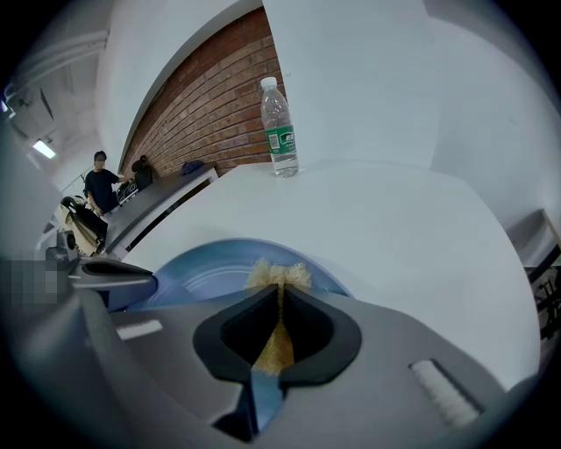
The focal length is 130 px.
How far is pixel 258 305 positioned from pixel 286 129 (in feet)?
1.012

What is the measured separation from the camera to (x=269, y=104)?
0.749ft

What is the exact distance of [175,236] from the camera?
0.234 meters

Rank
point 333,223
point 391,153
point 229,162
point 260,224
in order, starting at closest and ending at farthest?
point 333,223 → point 260,224 → point 391,153 → point 229,162

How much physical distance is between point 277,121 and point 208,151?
0.756 metres

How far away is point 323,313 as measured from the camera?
0.061m

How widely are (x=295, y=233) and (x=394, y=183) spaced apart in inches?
9.25

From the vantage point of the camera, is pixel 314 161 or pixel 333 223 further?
pixel 314 161

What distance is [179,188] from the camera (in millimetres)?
622

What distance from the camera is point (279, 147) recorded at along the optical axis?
0.906 ft

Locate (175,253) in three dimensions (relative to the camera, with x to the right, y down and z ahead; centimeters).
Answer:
(-18.7, 6.3, 19.5)

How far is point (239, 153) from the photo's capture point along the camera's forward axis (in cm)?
70.7

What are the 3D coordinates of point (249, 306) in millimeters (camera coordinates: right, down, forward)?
(-18, 50, 67)

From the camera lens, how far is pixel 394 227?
148 mm

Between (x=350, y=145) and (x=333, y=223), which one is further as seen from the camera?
(x=350, y=145)

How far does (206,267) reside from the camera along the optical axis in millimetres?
149

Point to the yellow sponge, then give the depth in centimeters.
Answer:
(279, 274), 11.9 centimeters

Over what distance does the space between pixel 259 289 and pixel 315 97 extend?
1.408 feet
